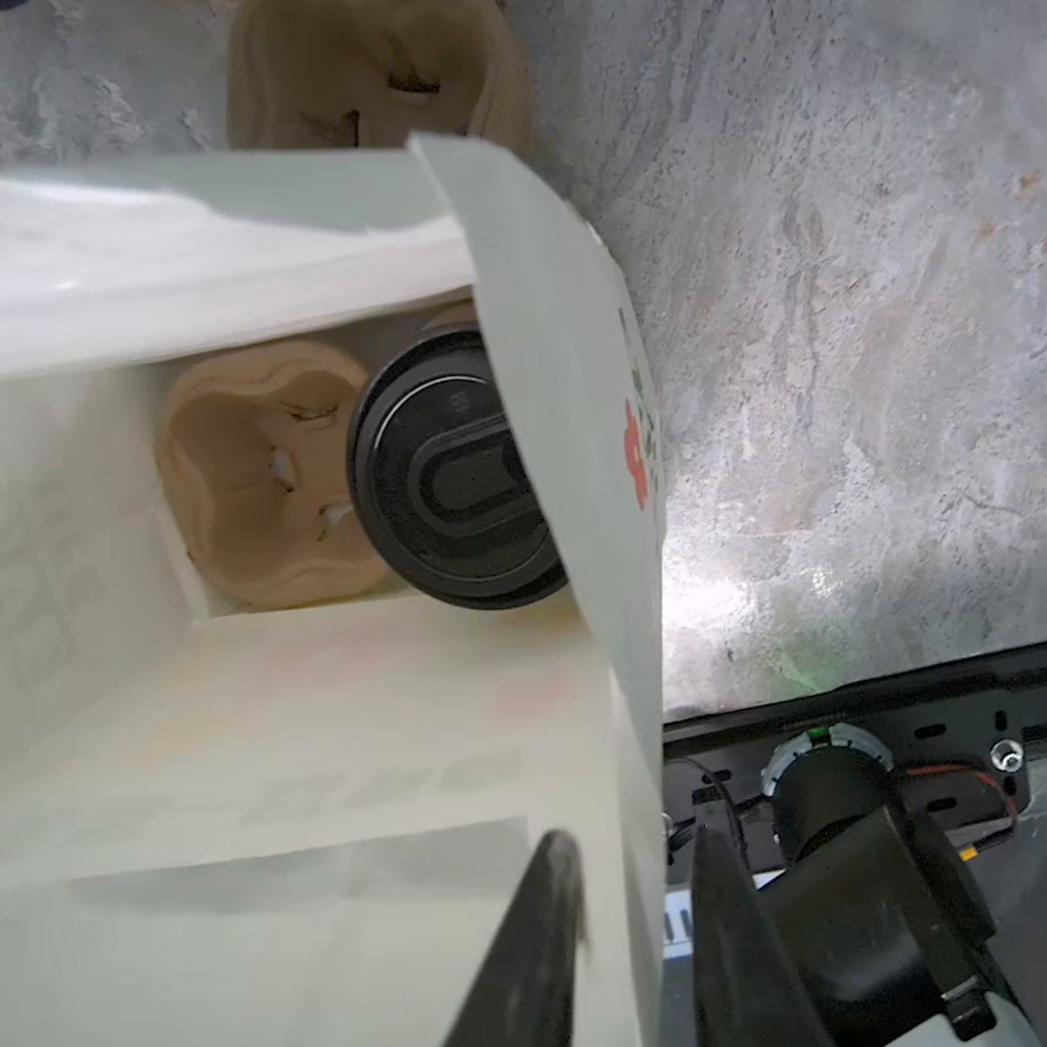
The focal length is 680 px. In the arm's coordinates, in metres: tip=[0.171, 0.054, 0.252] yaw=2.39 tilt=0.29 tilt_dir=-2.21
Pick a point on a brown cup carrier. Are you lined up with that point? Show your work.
Brown cup carrier: at (222, 426)
Going straight down, the gripper lands at: (642, 493)
Offset right in the picture ≈ -0.178 m
Offset up in the picture ≈ 0.035 m
Picture right, in the arm's axes = (cos(yaw), sin(yaw)) = (cos(2.39), sin(2.39)) = (-0.731, 0.683)
Picture up, in the arm's axes = (-sin(yaw), cos(yaw)) = (-0.683, -0.731)
Move = offset right · picture right + offset up · picture up = -0.178 · (-0.731, 0.683) + 0.035 · (-0.683, -0.731) = (0.106, -0.147) m
Target = tip + move = (0.171, 0.054) + (0.106, -0.147) = (0.277, -0.093) m
Length of the move = √(0.106² + (-0.147)²) = 0.181 m
Lined up (within 0.02 m)? 0.181 ≥ 0.02, so no
